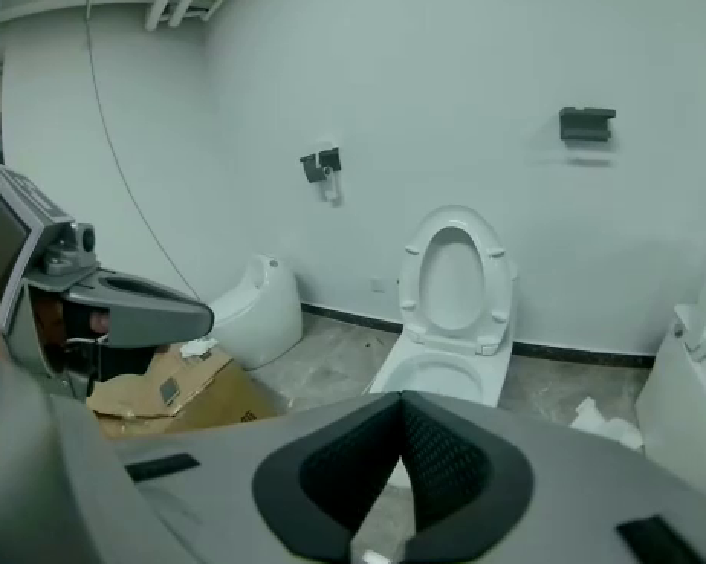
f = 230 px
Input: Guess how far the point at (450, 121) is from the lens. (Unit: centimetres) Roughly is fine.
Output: About 69 centimetres from the camera.
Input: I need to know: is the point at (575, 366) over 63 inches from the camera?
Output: No
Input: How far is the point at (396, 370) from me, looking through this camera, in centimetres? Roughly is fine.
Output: It's 70 centimetres away.
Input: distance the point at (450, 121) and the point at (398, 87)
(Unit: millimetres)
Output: 259 millimetres
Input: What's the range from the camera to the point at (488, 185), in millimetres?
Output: The point at (488, 185) sits about 725 millimetres away.
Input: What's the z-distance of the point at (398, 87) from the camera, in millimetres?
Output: The depth is 735 millimetres.
